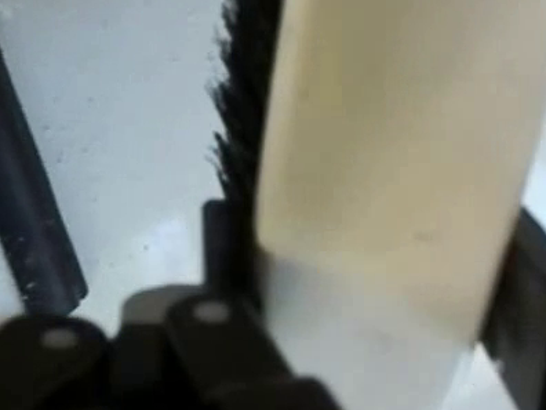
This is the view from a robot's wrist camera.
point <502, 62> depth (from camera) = 140 millimetres
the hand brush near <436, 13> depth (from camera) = 135 millimetres
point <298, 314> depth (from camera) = 151 millimetres
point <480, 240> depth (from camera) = 151 millimetres
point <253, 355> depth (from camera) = 116 millimetres
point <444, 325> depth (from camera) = 157 millimetres
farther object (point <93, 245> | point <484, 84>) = Point <93, 245>
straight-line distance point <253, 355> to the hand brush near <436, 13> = 52 millimetres
